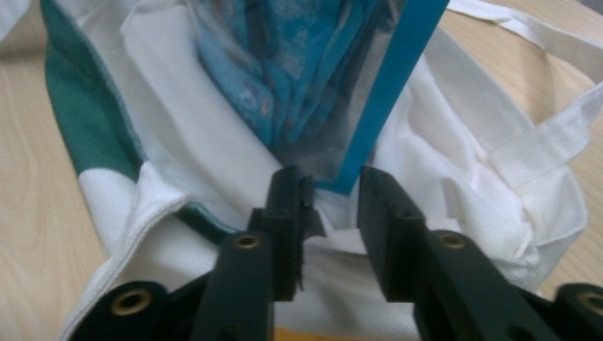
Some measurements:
- How far do you reckon the bag near (177, 149) is from the point at (310, 307)?
- 12.1 centimeters
- Which has the larger distance to the camera, the point at (431, 134) or the point at (278, 198)?
- the point at (431, 134)
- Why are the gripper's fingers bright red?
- They aren't red; they're black.
- How far back from the lens is the bag near (177, 149)?
- 19.0 centimeters
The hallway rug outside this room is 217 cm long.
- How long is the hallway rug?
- The hallway rug is 217 cm long.
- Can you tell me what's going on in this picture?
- A black two-fingered gripper is holding a clear, blue-edged plastic pouch over an open white cloth bag on a wooden surface.
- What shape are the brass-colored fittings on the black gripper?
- Round, like small rings
- Looking at this photo, what's the depth of the point at (228, 255)?
- 6.5 centimeters
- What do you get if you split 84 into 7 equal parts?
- Each part would be 12.
